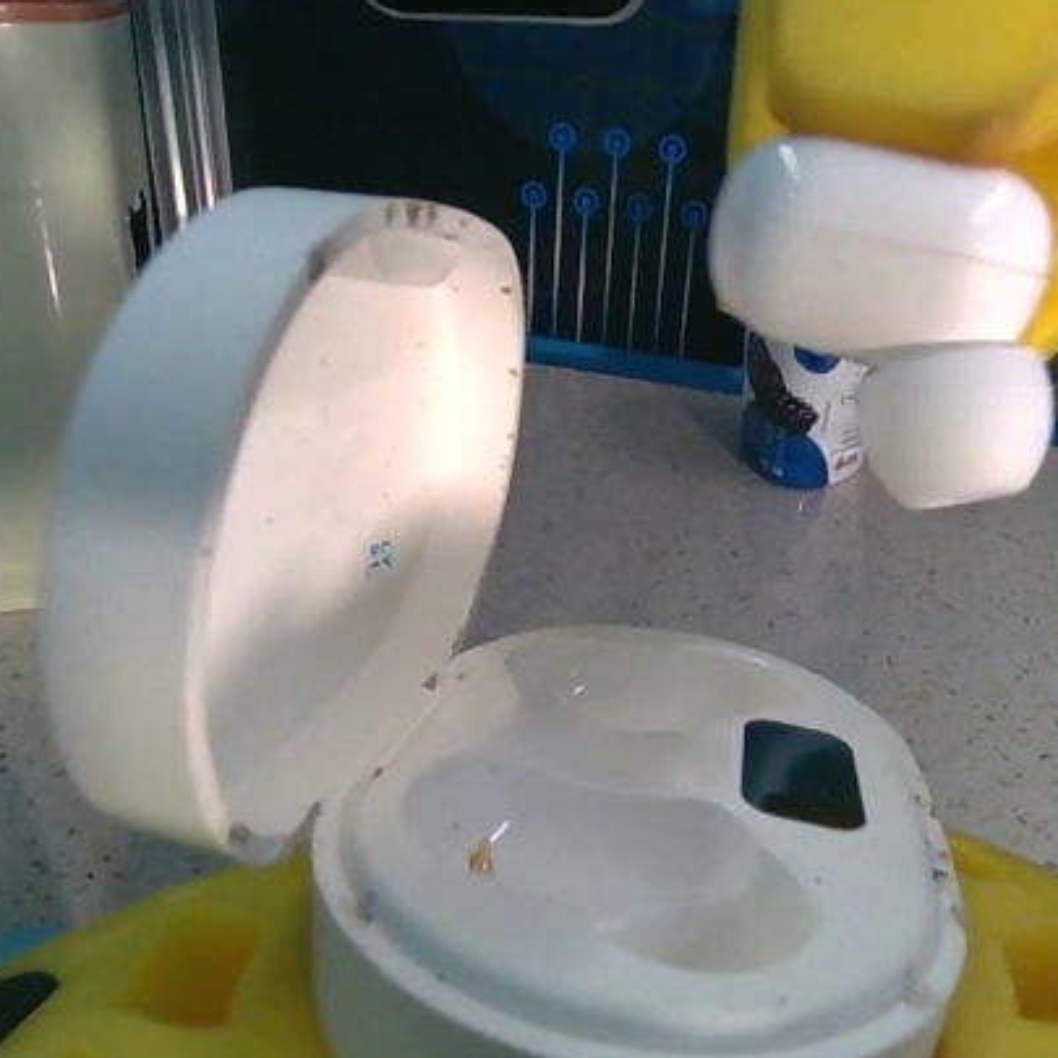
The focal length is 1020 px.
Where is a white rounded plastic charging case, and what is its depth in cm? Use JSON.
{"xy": [633, 868], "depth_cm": 5.8}
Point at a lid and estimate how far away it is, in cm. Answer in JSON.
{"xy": [291, 455], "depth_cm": 6.6}
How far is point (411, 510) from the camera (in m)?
0.087
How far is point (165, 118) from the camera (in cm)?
68.8
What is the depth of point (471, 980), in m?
0.048
